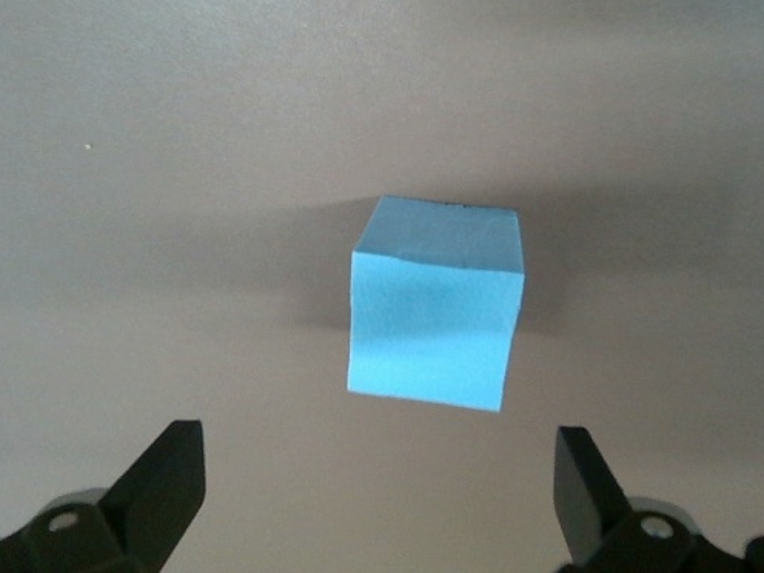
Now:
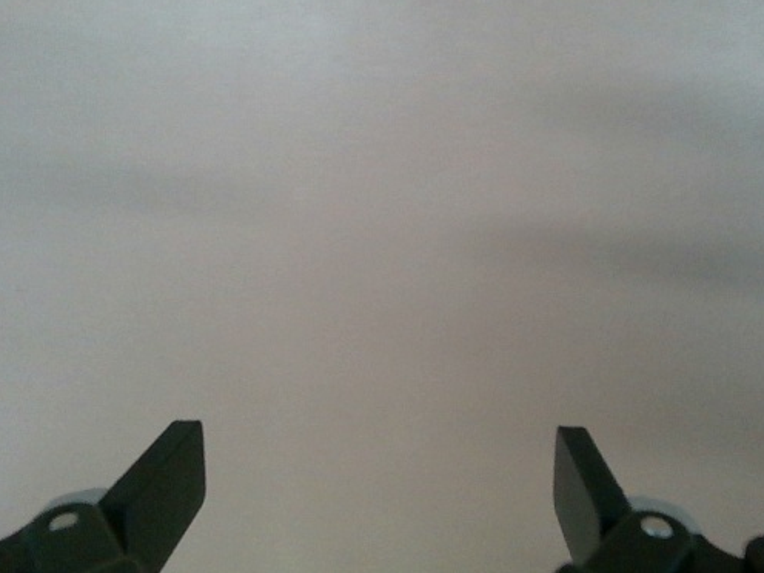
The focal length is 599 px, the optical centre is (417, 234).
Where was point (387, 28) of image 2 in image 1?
[384, 86]
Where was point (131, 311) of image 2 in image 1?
hidden
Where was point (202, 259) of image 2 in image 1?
hidden
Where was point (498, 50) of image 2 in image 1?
[587, 95]
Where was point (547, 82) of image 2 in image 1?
[683, 139]
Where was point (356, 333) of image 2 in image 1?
[409, 529]
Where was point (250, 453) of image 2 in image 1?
out of view
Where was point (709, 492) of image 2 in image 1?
out of view
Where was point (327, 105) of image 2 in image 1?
[306, 223]
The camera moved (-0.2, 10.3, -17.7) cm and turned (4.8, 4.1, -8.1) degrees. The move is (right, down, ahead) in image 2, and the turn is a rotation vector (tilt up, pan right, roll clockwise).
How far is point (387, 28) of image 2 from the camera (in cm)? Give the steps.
Same point in image 1: (384, 86)
Lens distortion: small
Corrected for the turn = (384, 86) rotated by (-4.8, -4.1, 8.1) degrees = (359, 131)
Shift in y = 131 − 28 = 103 px
Pixels from centre = 131 − 234 = -103 px
Depth = (focal length × move down − pixels from centre × move ahead) / shift = (599 × 10.3 − (-103) × (-17.7)) / 103 = (6169.7 − 1823.1) / 103 = 4346.6 / 103 = 42.2 cm
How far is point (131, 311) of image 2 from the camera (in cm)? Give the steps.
Same point in image 1: hidden, so can't triangulate
Depth ≈ 49.6 cm
